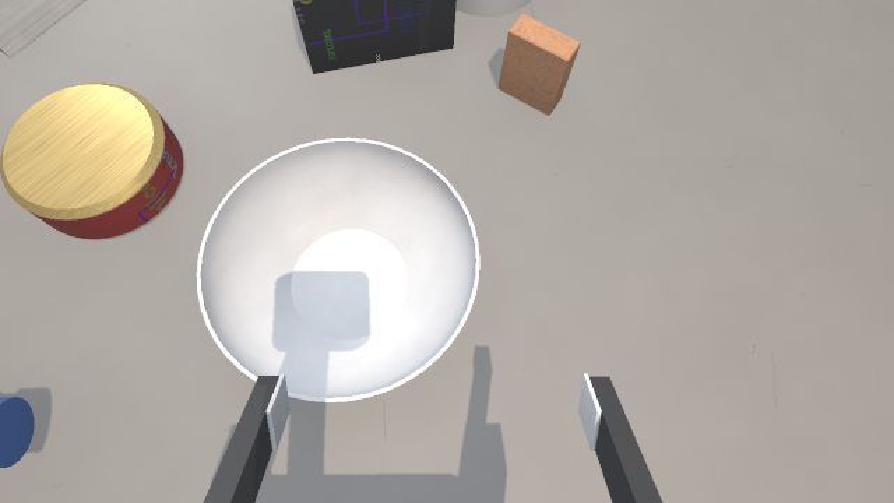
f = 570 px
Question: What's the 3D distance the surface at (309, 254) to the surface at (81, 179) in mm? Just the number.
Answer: 122

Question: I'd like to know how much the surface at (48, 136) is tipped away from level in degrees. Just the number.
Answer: 0

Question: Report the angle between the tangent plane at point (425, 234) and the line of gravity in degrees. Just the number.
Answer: 53

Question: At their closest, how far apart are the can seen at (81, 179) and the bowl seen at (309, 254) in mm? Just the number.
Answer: 48

